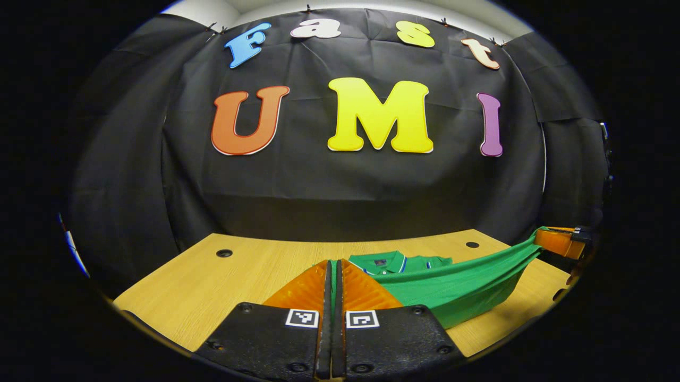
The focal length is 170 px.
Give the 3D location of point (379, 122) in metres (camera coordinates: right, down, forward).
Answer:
(0.127, -0.257, 0.481)

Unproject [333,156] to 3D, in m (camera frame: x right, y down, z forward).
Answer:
(-0.016, -0.126, 0.492)

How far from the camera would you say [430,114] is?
47.8 centimetres

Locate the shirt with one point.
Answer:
[451, 286]

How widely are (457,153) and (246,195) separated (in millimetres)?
752

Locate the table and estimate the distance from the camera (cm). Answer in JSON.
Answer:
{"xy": [223, 286], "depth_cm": 26.0}

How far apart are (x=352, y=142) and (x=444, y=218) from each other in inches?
17.98

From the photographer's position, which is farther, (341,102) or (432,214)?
(432,214)

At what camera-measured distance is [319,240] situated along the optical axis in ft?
1.745

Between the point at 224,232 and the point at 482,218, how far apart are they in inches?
40.80

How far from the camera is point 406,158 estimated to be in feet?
1.638

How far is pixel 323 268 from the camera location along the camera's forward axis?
0.428ft

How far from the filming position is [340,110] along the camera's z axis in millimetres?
474

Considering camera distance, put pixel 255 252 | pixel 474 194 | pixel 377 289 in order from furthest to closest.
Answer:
pixel 474 194, pixel 255 252, pixel 377 289

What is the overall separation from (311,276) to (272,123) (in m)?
0.520

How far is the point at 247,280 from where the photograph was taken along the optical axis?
30.5 cm

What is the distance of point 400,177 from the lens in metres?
0.504

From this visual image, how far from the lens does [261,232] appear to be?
1.695 feet

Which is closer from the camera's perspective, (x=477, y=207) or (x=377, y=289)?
(x=377, y=289)
